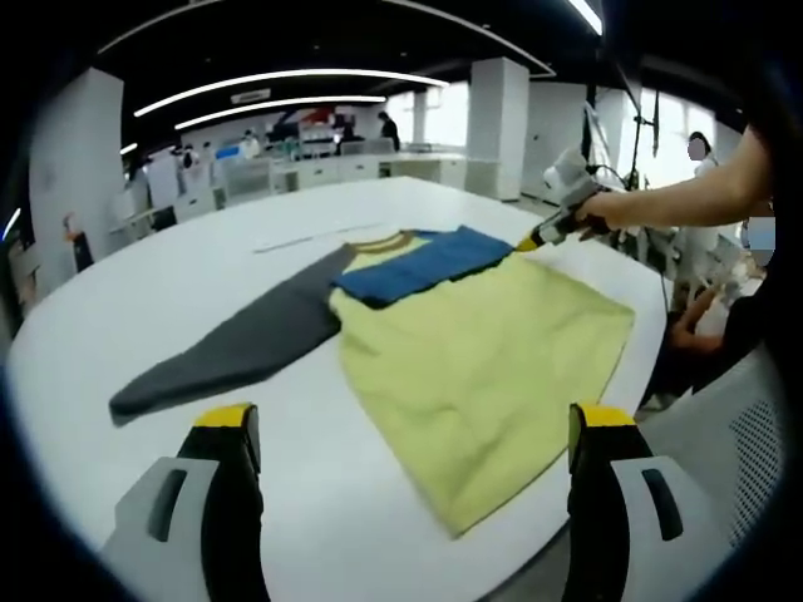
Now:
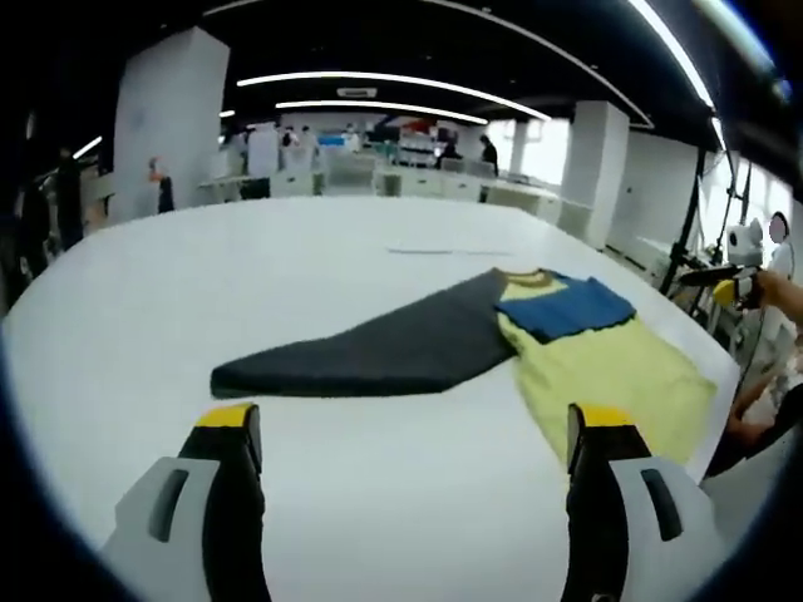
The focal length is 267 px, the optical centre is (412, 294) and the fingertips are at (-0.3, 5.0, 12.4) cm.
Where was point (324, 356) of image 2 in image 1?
[179, 369]
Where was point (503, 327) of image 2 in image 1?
[331, 302]
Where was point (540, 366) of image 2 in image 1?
[362, 334]
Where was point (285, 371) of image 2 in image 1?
[153, 389]
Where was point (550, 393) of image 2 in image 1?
[377, 360]
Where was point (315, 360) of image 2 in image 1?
[173, 374]
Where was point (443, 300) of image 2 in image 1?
[283, 289]
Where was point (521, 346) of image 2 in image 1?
[341, 318]
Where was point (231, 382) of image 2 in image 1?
[122, 408]
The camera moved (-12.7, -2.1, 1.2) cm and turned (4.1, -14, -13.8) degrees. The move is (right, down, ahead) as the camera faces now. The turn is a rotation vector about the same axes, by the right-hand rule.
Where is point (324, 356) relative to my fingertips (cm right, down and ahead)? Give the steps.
In image 1: (179, 369)
Lens distortion: too large to triangulate
Depth ≈ 23.9 cm
Right of the camera ≈ -8.4 cm
Down from the camera ≈ 5.9 cm
Offset = (right, down, depth) − fingertips = (-8.4, 5.9, 23.9) − (-0.3, 5.0, 12.4) = (-8.1, 0.9, 11.5) cm
Would the fingertips close on that exact spot? no
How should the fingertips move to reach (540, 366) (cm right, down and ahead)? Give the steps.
In image 1: (362, 334)
Lens distortion: too large to triangulate
Depth ≈ 24.4 cm
Right of the camera ≈ 13.1 cm
Down from the camera ≈ 7.4 cm
Offset = (right, down, depth) − fingertips = (13.1, 7.4, 24.4) − (-0.3, 5.0, 12.4) = (13.4, 2.4, 12.0) cm
Would the fingertips close on that exact spot? no
